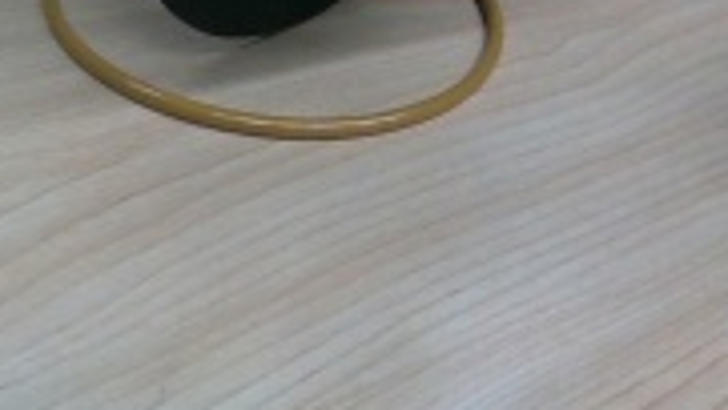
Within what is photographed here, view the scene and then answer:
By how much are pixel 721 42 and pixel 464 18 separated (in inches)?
3.73

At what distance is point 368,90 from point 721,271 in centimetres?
10.7

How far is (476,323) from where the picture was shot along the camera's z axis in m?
0.21

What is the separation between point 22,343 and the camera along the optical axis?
179 millimetres

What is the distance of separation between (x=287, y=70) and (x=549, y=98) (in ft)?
0.27

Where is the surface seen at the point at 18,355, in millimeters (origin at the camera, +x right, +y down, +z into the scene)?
(-72, 32, 177)

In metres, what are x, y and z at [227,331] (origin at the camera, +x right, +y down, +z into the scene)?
(-0.031, 0.028, 0.193)

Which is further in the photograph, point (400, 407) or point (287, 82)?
point (287, 82)

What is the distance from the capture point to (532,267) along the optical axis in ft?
0.74

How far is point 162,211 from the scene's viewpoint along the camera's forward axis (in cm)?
21.5

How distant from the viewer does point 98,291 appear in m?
0.19

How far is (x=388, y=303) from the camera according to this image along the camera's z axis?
20.8cm

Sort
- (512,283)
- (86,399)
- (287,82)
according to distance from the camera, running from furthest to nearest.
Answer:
(287,82) → (512,283) → (86,399)

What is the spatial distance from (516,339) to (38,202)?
4.68 inches

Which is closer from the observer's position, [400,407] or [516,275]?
[400,407]

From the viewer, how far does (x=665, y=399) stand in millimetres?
204

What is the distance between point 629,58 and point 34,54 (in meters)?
0.20

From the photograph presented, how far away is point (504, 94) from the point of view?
0.918ft

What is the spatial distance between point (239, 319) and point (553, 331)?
0.239 ft

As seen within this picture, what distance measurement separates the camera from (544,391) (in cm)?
19.9

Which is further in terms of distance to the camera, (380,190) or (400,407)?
(380,190)

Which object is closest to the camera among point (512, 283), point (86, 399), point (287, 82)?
point (86, 399)

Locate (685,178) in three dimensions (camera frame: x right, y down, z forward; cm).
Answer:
(9.1, -0.8, 26.6)
